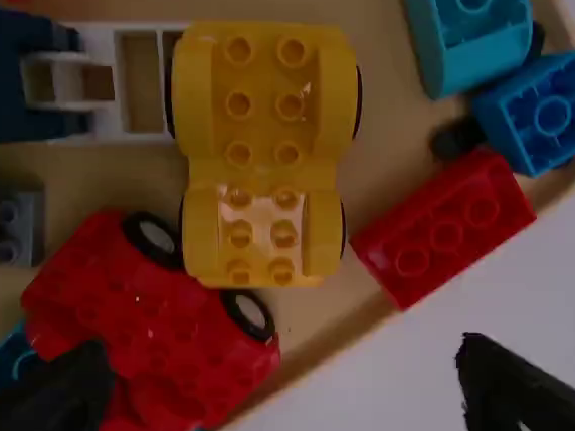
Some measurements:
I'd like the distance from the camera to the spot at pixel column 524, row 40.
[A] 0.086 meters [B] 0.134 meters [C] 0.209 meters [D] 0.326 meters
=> [B]
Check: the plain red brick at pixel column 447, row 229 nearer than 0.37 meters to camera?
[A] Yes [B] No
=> [A]
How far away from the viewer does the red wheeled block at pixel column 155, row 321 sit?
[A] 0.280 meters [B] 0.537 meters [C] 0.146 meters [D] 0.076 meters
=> [C]
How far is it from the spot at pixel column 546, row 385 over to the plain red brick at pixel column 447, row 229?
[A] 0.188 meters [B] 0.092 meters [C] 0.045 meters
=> [B]
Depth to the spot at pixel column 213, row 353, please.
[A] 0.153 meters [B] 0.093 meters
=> [A]
